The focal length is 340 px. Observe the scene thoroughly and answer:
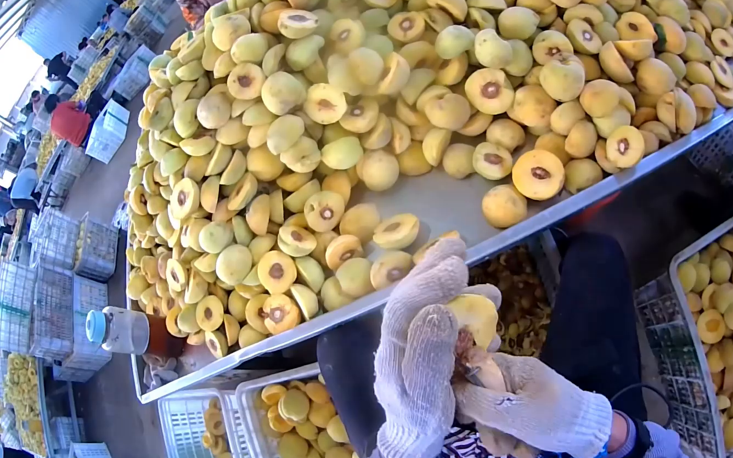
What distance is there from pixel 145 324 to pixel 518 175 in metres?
0.767

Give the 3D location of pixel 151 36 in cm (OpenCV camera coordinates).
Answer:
(-286.6, -255.2, 322.6)

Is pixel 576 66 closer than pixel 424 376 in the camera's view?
No

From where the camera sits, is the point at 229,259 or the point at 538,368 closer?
the point at 538,368

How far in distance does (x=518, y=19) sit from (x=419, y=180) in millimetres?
329

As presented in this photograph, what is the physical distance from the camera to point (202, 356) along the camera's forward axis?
652 mm

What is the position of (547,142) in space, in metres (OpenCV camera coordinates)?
(0.281, -0.142, 0.466)

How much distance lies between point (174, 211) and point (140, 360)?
44.2 centimetres

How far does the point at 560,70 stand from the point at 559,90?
3.5 cm

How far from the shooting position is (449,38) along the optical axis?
44.1 centimetres

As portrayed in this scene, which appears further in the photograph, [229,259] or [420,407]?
[229,259]

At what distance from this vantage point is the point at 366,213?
567 mm

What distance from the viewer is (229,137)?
1.792 feet

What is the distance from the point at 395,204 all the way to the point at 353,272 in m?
0.145

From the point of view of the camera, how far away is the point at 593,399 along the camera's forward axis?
18.4 cm

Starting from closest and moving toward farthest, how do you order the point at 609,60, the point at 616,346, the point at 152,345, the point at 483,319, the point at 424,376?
the point at 424,376
the point at 483,319
the point at 616,346
the point at 609,60
the point at 152,345

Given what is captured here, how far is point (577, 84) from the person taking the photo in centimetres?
38.8

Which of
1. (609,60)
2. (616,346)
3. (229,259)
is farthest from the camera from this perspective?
(229,259)

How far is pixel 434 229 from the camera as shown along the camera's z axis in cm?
52.7

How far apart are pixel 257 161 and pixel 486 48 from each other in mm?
413

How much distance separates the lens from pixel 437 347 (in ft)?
0.607

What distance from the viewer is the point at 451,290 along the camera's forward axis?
0.671 ft

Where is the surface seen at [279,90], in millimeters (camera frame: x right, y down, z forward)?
(-137, -215, 482)
